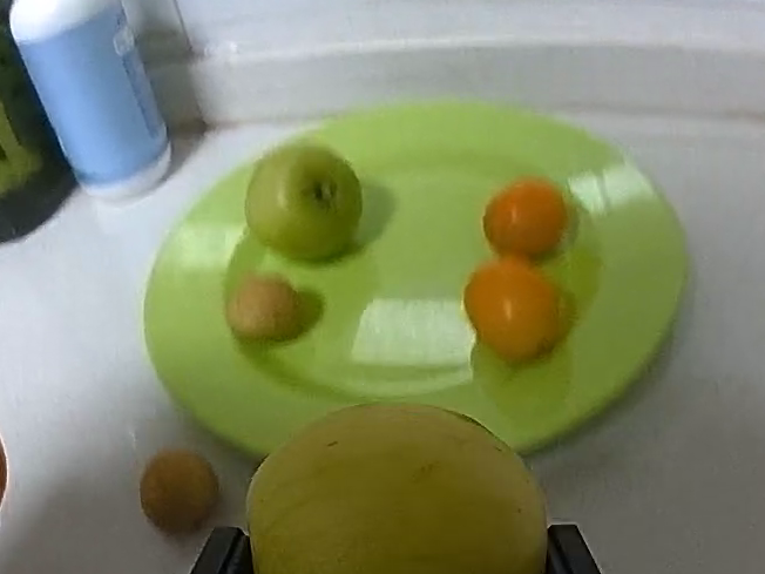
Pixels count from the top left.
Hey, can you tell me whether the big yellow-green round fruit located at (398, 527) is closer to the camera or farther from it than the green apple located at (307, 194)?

Closer

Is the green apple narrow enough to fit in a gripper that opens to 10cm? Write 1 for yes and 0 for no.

1

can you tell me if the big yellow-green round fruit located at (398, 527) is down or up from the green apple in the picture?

Down

